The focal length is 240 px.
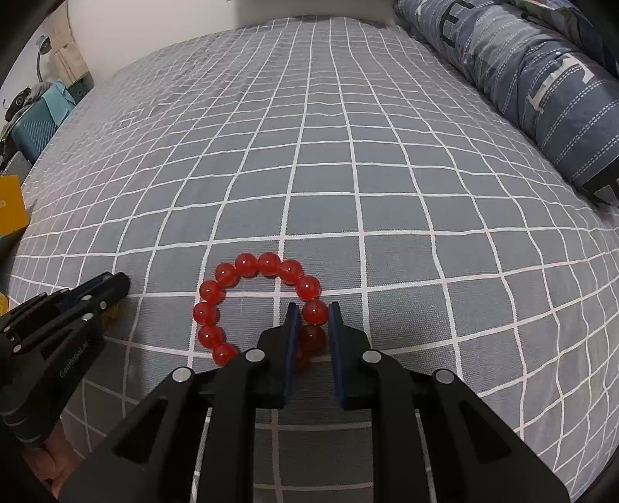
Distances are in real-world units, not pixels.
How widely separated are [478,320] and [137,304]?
0.214 m

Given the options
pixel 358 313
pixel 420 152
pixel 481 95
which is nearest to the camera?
pixel 358 313

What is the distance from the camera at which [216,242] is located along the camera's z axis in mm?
147

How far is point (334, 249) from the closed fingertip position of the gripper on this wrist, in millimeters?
41

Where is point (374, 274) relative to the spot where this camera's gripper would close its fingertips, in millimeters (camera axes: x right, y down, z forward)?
(32, -24, 3)

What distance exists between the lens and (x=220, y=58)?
44.1cm

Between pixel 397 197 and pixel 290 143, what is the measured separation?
11.3 centimetres

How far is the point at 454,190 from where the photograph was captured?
16.7 cm

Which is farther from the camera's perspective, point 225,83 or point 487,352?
point 225,83

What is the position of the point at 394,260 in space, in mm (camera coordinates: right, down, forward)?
(47, 5, 136)

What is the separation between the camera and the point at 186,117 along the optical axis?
27.0 centimetres

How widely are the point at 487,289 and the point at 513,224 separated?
0.243 feet

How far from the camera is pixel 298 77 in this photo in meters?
0.330

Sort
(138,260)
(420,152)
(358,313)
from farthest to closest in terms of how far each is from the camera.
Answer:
(420,152) > (138,260) > (358,313)

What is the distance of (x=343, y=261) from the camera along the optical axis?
0.137 metres

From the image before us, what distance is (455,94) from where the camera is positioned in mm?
312

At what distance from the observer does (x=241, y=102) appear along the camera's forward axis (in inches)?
11.08

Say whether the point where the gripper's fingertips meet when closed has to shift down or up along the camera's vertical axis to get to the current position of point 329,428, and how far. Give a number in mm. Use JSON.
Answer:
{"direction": "down", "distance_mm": 47}

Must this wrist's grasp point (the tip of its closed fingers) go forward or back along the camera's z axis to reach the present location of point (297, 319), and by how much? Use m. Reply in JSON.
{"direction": "back", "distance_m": 0.024}

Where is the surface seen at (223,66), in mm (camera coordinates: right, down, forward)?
(-220, -440, 405)

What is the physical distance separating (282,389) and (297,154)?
0.184 metres

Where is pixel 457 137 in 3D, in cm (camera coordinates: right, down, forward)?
(16.5, -13.2, 21.7)

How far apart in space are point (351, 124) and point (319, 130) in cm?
3.8

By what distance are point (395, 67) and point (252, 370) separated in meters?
0.554

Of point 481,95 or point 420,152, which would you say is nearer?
point 420,152

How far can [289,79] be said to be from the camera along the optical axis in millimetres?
325

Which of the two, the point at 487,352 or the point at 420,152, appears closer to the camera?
the point at 487,352
